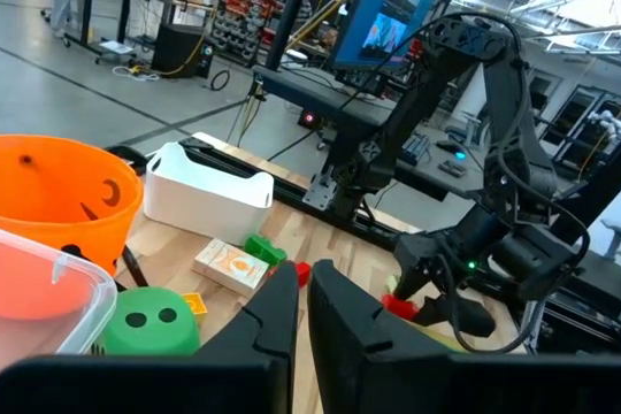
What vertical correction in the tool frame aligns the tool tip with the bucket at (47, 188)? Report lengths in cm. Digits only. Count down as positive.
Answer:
+6.8
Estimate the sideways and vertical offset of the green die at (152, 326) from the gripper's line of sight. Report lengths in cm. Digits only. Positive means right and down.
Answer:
[-10.7, +14.3]
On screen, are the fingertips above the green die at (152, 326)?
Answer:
yes
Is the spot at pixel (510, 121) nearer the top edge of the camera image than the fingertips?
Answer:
yes
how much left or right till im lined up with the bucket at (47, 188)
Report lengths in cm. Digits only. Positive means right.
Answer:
-26.8
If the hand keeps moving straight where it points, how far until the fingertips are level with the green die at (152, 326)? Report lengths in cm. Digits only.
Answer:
16.5
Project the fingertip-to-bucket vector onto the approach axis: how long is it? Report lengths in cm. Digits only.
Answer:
31.9
